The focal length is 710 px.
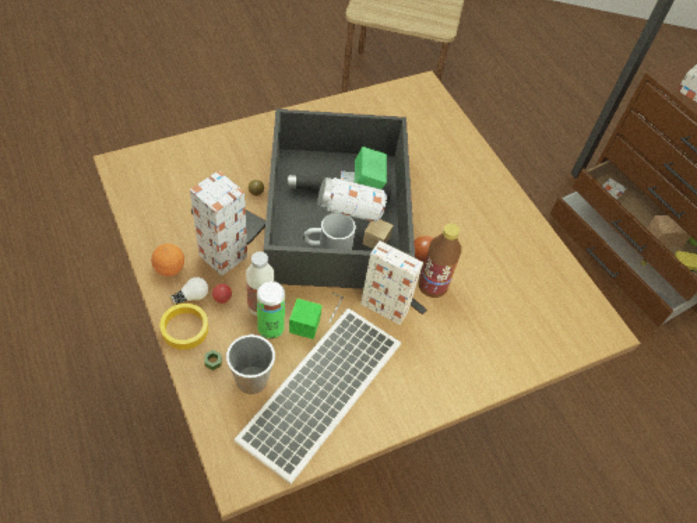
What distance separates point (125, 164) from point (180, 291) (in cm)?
41.0

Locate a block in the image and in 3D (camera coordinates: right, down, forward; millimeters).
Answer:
[370, 168], at (48, -201, 1549)

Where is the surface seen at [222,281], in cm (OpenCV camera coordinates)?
(-26.3, 4.2, 147.7)

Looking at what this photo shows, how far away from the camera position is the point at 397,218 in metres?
1.616

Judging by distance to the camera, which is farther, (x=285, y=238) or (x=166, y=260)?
(x=285, y=238)

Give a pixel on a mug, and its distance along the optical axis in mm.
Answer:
(334, 228), 1547 mm

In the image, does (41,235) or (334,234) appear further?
(41,235)

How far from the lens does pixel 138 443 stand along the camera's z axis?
218.3 centimetres

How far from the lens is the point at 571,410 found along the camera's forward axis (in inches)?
94.10

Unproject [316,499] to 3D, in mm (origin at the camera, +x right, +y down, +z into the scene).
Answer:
(-97, 724, 2133)

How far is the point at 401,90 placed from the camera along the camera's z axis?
73.93 inches

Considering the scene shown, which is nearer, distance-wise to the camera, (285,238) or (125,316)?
(285,238)

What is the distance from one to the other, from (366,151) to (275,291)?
0.431 metres

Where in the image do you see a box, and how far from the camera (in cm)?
[219,223], 135.1 cm

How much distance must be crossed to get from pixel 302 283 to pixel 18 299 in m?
1.431

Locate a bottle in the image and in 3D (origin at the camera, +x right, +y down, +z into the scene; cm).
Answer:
(257, 278), at (-17.2, 3.3, 133.7)

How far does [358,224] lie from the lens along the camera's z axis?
1596 millimetres

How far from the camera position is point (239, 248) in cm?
146.9

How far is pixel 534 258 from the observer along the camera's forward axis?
158.9 cm

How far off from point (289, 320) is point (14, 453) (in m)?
1.267

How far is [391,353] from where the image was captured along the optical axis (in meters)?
1.399
